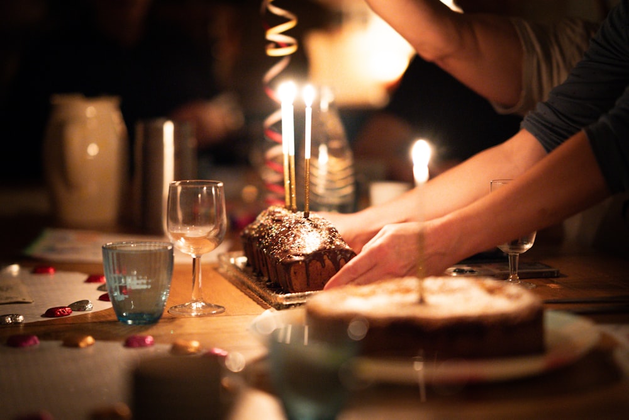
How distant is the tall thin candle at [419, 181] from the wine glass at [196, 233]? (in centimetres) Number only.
31
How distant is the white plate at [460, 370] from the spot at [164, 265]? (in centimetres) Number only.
37
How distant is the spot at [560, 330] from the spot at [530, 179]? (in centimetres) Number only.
19
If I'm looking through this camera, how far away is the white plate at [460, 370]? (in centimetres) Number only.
88
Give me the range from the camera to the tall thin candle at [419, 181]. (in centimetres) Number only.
99
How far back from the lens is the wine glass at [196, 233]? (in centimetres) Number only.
120
